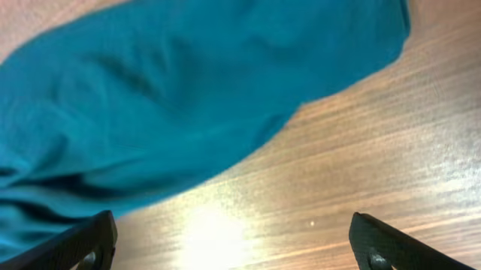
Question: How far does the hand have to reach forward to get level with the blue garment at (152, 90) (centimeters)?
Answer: 13.6 cm.

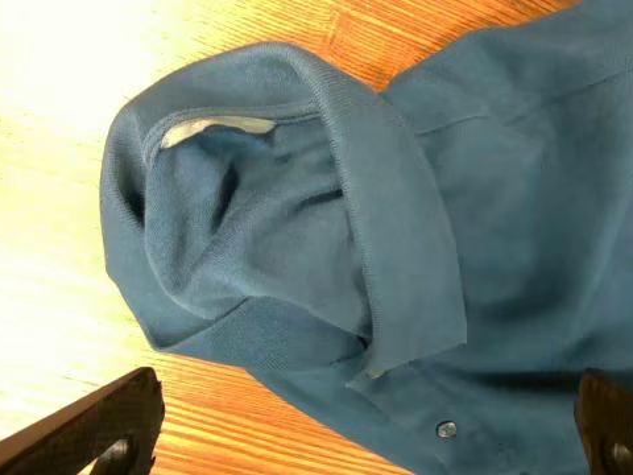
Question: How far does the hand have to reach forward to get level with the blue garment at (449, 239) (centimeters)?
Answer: 12.6 cm.

